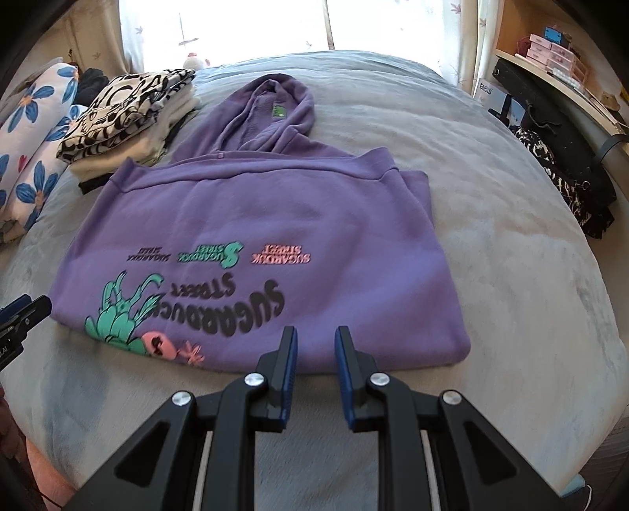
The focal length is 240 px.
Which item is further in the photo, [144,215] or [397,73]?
[397,73]

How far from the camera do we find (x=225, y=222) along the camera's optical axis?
0.22m

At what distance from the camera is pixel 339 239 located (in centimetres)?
21.3

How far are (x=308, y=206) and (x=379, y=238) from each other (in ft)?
0.25

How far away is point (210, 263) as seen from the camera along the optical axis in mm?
195

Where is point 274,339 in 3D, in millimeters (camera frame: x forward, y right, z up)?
(164, -29, -49)

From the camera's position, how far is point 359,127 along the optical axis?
367mm

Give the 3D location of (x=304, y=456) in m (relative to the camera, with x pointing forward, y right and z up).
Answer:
(0.134, -0.008, -0.133)

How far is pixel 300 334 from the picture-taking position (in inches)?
6.52

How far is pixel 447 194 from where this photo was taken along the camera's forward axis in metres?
0.28

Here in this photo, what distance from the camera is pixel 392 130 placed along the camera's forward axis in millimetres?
364

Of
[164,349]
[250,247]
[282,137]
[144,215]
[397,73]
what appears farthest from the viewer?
[397,73]

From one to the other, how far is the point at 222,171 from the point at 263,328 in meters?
0.20

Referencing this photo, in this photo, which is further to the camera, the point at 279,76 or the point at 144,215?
the point at 279,76

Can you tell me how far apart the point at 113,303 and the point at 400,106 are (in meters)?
0.62

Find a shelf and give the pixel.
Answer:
(569, 90)

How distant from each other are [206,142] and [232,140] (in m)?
0.05

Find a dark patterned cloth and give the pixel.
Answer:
(566, 189)

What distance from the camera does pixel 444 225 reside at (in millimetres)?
251
